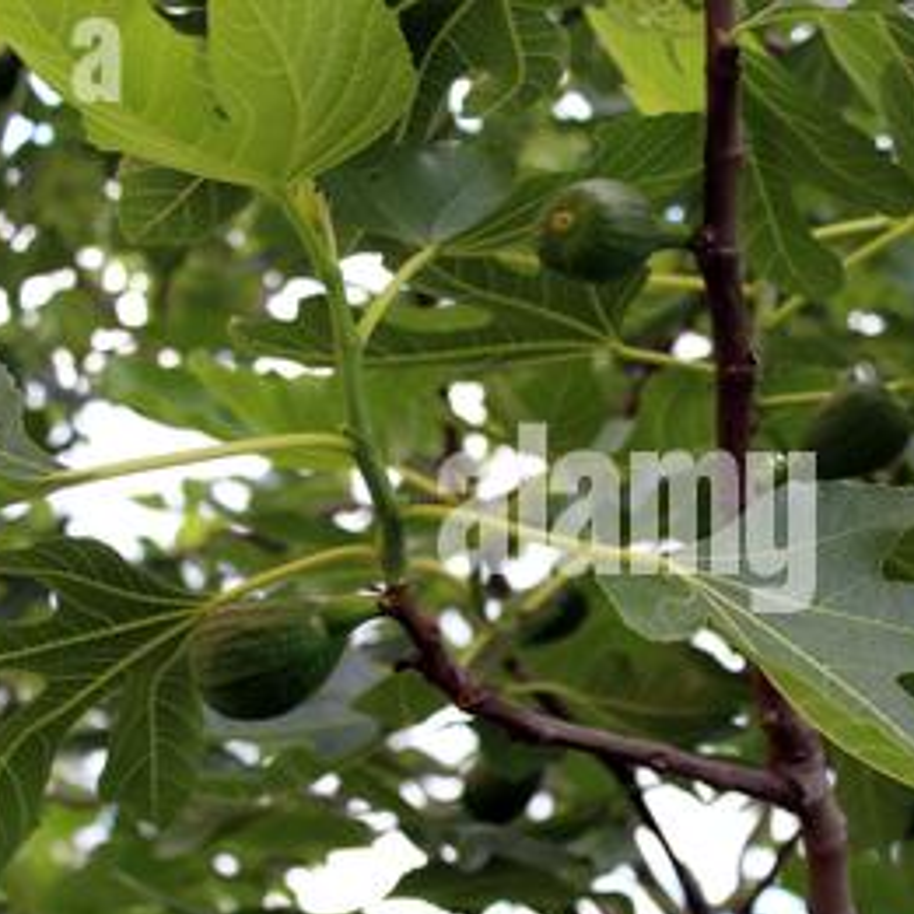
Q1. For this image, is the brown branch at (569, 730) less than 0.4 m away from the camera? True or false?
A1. false

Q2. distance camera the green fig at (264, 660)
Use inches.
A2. 38.3 in

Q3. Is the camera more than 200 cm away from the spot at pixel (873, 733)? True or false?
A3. false

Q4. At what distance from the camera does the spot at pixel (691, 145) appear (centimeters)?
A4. 103.7 cm

